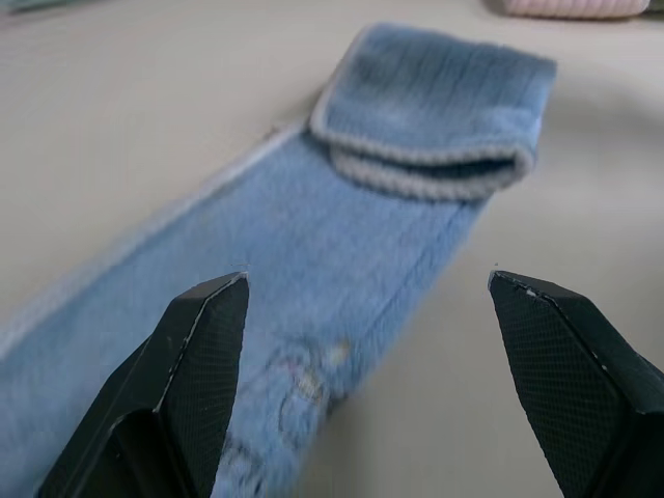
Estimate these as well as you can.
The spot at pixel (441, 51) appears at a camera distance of 23.3 cm.
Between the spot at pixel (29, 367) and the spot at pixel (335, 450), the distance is 10.7 cm.
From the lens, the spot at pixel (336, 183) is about 21.3 cm away.
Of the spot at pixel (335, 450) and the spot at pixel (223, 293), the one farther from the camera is the spot at pixel (335, 450).
